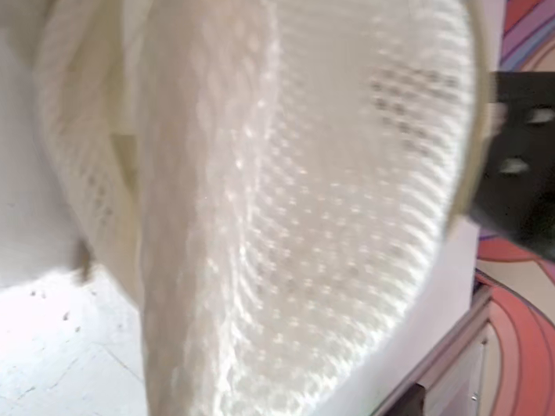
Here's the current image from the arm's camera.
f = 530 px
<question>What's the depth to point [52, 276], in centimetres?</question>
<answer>around 20.3 centimetres</answer>
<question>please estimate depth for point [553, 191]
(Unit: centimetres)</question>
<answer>around 23.6 centimetres</answer>
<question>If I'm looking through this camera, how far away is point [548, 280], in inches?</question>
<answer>around 27.1 inches</answer>
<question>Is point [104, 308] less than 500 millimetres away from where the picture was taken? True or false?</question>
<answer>true</answer>
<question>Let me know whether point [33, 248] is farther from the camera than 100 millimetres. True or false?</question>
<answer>true</answer>
